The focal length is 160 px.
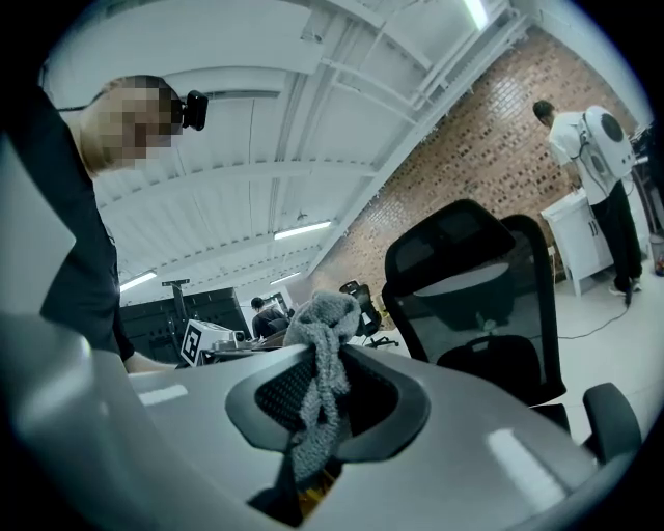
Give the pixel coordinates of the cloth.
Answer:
(320, 372)

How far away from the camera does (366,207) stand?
301.7 cm

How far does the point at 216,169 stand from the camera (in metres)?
1.377

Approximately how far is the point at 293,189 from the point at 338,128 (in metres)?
1.115

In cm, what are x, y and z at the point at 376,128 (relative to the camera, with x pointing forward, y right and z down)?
(176.9, 60.5, -198.0)

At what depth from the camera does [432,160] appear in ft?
5.713

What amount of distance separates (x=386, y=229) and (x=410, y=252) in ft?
8.423

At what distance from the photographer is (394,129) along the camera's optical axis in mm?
1859

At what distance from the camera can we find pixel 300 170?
1.870 metres

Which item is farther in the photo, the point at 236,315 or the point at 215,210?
the point at 215,210

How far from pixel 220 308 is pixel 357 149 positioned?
2769 mm

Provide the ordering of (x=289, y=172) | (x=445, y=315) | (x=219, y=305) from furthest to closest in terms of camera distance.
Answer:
(x=289, y=172) > (x=219, y=305) > (x=445, y=315)

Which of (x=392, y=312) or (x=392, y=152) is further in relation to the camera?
(x=392, y=152)

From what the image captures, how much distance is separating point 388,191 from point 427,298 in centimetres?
260.4

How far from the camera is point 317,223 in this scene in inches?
114.73

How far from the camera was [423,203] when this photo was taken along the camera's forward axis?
2082mm

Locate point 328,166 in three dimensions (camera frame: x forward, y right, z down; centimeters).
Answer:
(208.9, -7.6, -148.4)

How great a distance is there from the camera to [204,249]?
8.121ft

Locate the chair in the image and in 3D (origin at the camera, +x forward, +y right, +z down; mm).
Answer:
[478, 290], at (321, 378, 63)
